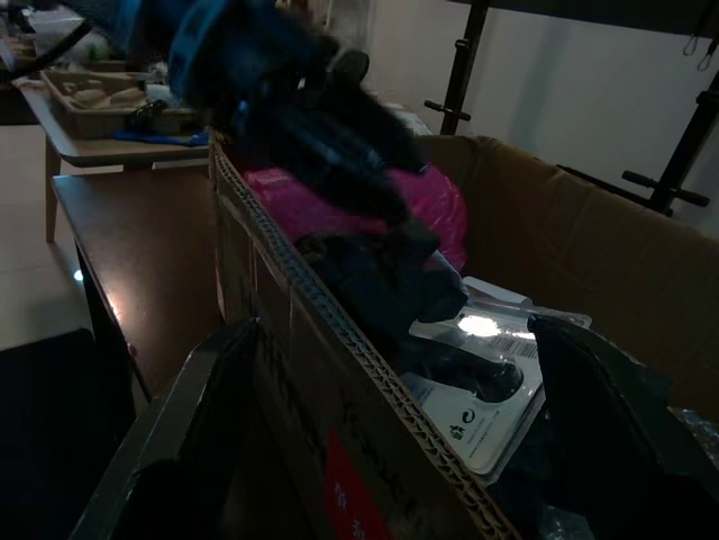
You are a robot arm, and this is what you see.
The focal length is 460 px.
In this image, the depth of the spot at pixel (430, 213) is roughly 33 cm.
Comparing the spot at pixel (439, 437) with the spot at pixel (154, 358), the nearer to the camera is the spot at pixel (439, 437).
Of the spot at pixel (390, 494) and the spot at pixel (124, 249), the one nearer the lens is the spot at pixel (390, 494).
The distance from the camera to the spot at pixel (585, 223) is 40 cm.
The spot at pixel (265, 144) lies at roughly 22 cm from the camera.
